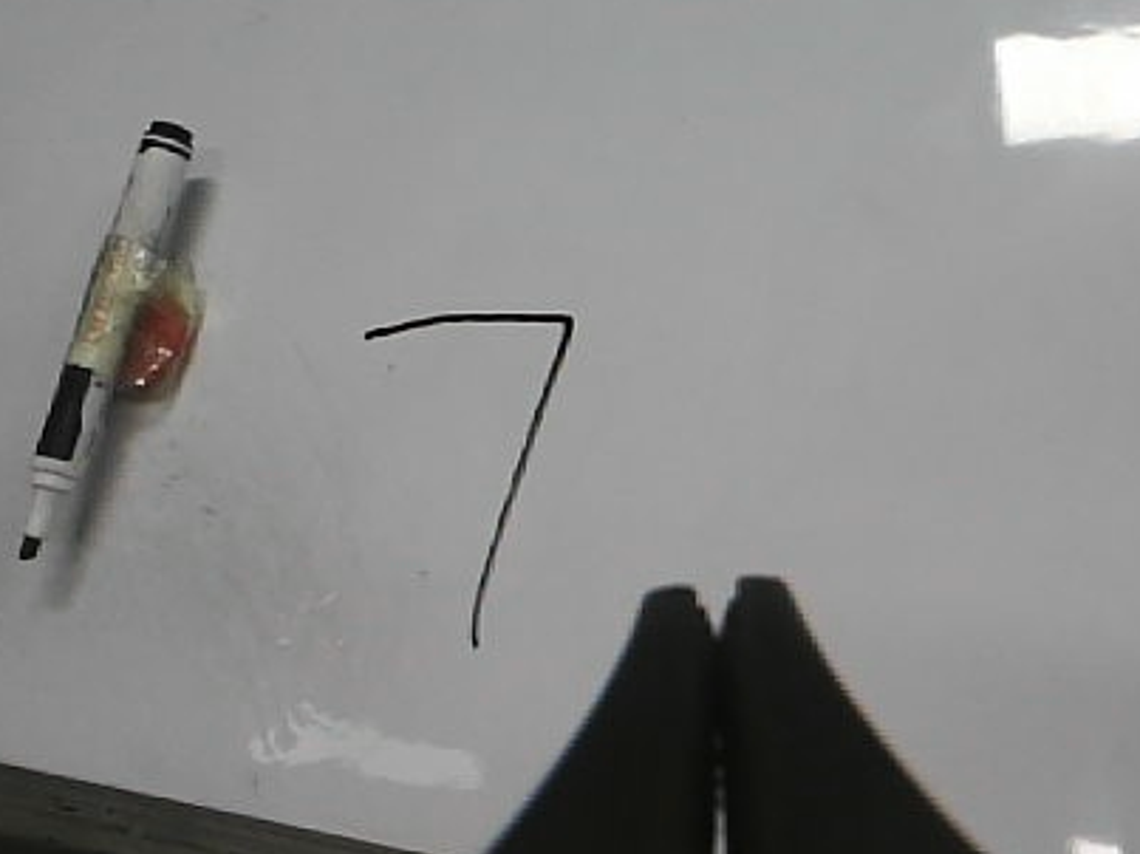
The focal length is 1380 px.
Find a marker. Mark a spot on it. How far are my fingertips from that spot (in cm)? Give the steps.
Where the fingertips would meet: pixel (723, 688), depth ≈ 11.7 cm
Marker: pixel (123, 278), depth ≈ 42.4 cm
Ahead = object depth − fingertip depth = 42.4 − 11.7 = 30.7 cm
Right of the fingertips ≈ -18.1 cm
Down from the fingertips ≈ -4.2 cm
Straight-line distance = √(ahead² + right² + down²) = √(30.7² + (-18.1)² + (-4.2)²) = 35.9 cm
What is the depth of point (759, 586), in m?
0.111
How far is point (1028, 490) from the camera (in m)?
0.330
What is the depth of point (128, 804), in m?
0.390
